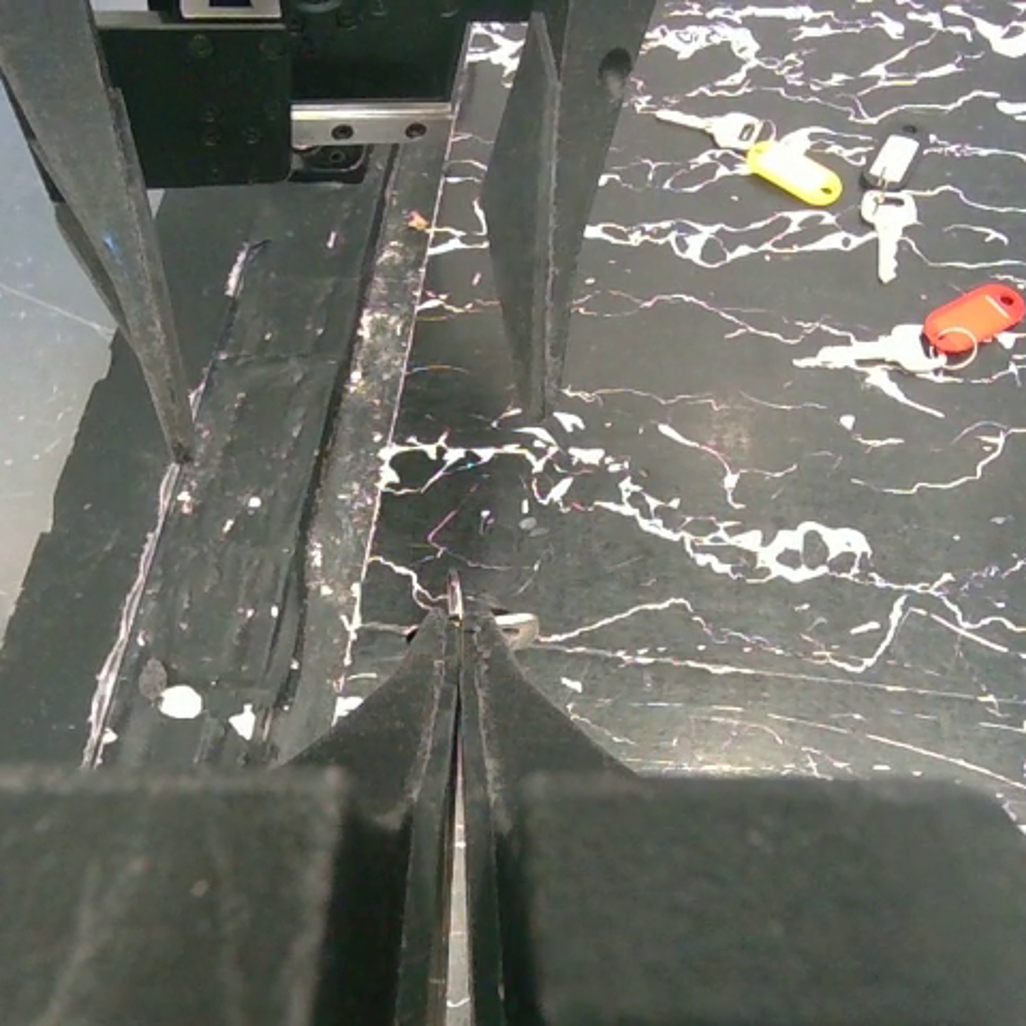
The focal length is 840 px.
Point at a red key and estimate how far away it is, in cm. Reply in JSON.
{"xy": [988, 311], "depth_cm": 36.5}
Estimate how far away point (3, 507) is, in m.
0.384
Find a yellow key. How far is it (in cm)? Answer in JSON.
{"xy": [774, 161], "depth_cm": 41.1}
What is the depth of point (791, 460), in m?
0.352
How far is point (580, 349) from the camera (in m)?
0.385
